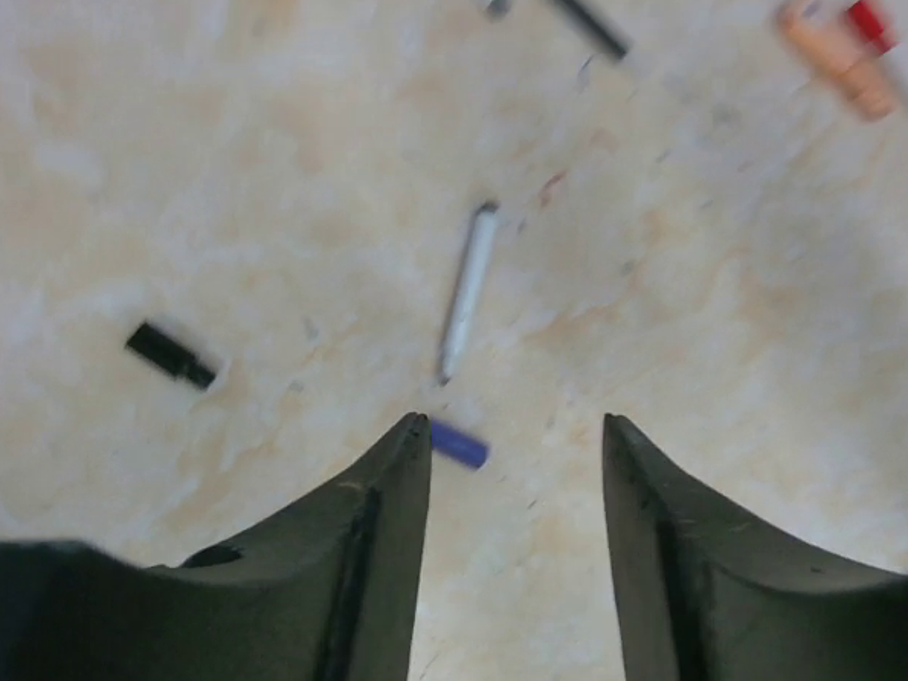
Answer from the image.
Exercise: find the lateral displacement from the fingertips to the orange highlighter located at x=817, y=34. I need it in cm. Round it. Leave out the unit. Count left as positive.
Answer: -17
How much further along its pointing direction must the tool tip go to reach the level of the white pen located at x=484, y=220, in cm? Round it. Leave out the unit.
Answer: 16
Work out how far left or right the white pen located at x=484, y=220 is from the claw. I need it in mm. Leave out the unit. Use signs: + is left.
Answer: 15
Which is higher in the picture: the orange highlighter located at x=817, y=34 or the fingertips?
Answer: The orange highlighter located at x=817, y=34
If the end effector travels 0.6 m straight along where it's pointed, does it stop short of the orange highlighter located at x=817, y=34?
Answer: No
